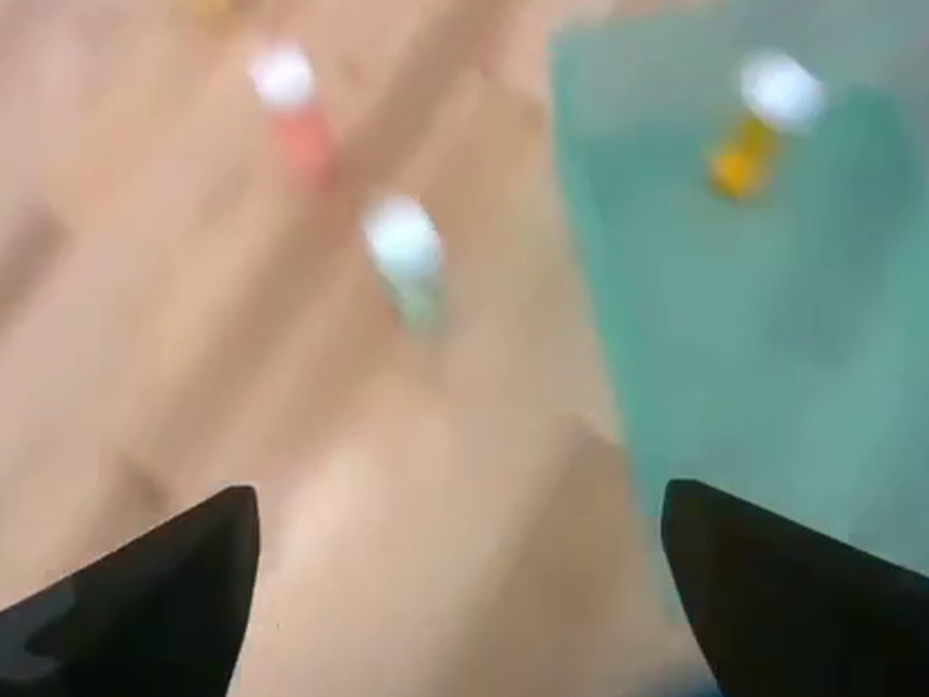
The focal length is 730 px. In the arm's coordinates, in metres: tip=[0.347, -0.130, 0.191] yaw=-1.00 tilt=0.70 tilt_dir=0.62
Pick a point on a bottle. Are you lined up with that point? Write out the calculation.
Bottle: at (782, 92)
Where the gripper would land, going straight down: (440, 601)
Gap right in the picture: about 0.141 m
Gap up in the picture: about 0.189 m
Picture right, in the arm's axes = (cos(yaw), sin(yaw)) = (cos(-1.00), sin(-1.00)) = (0.540, -0.841)
Picture up, in the arm's axes = (-sin(yaw), cos(yaw)) = (0.841, 0.540)
Move = gap right * picture right + gap up * picture up = 0.141 * (0.540, -0.841) + 0.189 * (0.841, 0.540) = (0.235, -0.017) m
Target = tip + move = (0.347, -0.130) + (0.235, -0.017) = (0.582, -0.147) m
Distance to move = sqrt(0.235^2 + (-0.017)^2) = 0.236 m
Lined up (within 0.02 m)? 0.236 >= 0.02, so no
